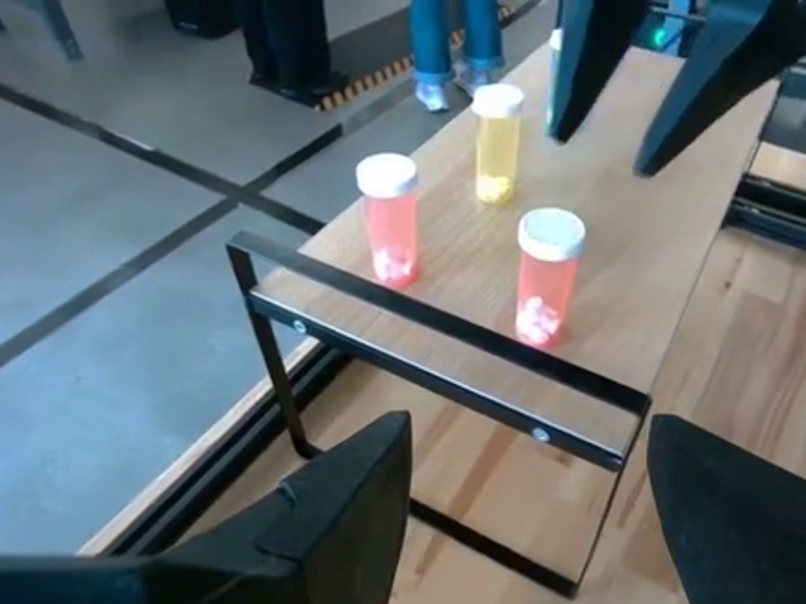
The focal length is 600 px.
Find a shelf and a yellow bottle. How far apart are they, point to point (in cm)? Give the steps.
Shelf: at (669, 308), depth ~ 29.8 cm
Yellow bottle: at (495, 143), depth ~ 33.4 cm
Offset across the image ~ 12.7 cm
Depth offset = 33.4 - 29.8 = 3.6 cm
Straight-line distance = sqrt(offset across the image**2 + depth offset**2) = sqrt(12.7**2 + 3.6**2) = 13.2 cm
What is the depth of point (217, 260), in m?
1.754
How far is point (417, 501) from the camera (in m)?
0.384
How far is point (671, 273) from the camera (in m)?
0.317
